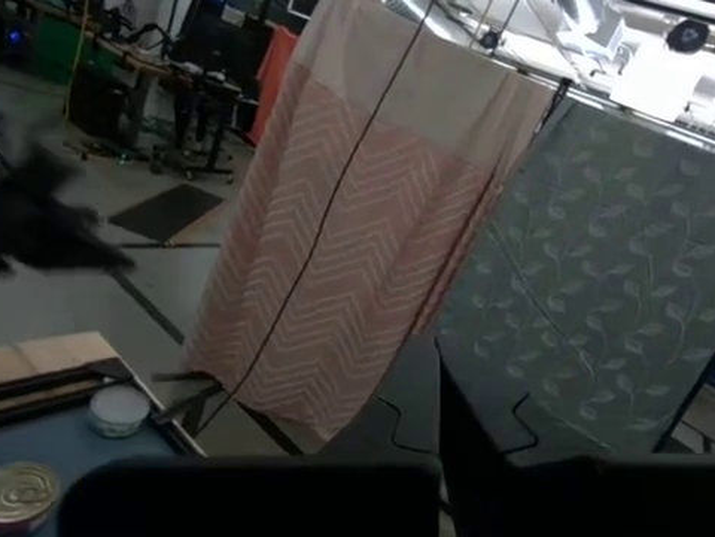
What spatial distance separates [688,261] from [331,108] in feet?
4.285

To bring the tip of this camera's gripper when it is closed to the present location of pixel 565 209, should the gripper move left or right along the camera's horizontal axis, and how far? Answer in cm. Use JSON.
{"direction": "right", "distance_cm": 71.8}

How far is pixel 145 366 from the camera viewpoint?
7.310ft

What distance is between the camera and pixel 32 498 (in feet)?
1.931

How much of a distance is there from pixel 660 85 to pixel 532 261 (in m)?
3.542

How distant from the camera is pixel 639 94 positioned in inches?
167.26

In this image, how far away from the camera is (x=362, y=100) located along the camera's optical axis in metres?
1.738

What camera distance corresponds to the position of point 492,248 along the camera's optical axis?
5.942 ft

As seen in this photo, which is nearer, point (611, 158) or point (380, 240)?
point (611, 158)

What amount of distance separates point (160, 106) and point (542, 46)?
3.742 meters

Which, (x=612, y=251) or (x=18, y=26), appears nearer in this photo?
(x=612, y=251)

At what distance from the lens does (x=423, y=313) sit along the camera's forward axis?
1.943 metres

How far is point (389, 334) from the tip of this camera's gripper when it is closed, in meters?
1.903

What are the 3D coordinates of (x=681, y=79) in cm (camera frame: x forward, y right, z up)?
(406.1, 283.2, 164.7)

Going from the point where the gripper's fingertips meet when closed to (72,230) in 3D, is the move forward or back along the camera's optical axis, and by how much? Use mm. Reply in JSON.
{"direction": "forward", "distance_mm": 364}

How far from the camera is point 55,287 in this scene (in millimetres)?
2485

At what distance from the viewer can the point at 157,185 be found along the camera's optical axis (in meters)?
4.056

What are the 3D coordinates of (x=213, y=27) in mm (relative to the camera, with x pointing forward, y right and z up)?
(4433, -1278, 2151)

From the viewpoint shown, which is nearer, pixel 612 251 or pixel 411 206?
pixel 612 251

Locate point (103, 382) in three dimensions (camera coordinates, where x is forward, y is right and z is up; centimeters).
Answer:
(83.4, -42.1, -19.0)

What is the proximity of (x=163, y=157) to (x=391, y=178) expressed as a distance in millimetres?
3427

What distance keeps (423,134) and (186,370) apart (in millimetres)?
1435

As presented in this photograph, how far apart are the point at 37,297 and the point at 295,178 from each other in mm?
1448

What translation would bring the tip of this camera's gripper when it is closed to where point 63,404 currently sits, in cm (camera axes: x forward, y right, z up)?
(66.6, -46.9, -19.1)

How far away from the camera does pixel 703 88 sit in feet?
13.251

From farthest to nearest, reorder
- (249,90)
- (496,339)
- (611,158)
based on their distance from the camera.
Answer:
(249,90)
(496,339)
(611,158)

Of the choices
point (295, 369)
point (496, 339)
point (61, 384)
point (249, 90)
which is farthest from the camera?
point (249, 90)
